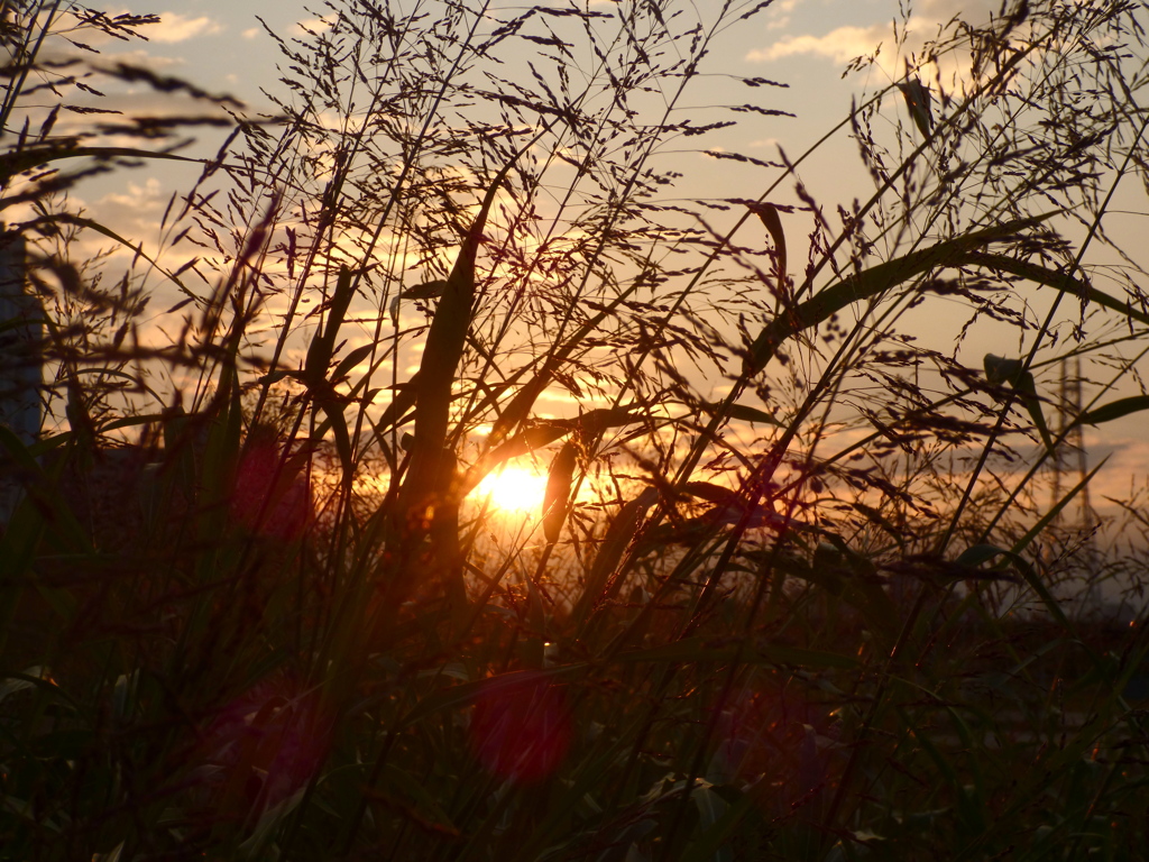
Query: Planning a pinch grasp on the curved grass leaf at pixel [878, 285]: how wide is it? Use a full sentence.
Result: The real-world width of the curved grass leaf at pixel [878, 285] is close to 2.1 cm.
